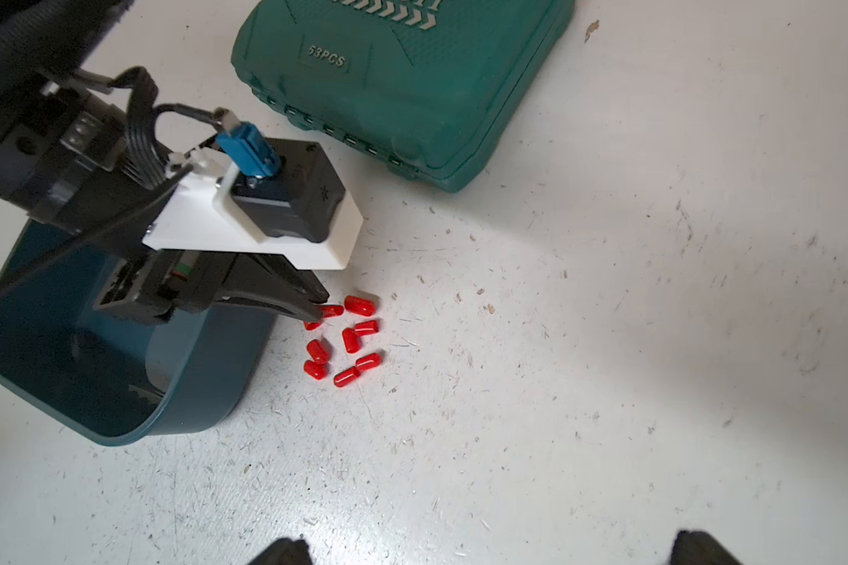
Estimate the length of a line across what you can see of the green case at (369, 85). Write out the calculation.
True size: about 23.6 cm
Endpoints: (248, 85), (530, 85)
Apparent size = 530 - 248 = 282 px
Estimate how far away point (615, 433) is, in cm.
24.6
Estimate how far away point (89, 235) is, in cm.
18.4
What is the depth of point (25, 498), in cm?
36.2
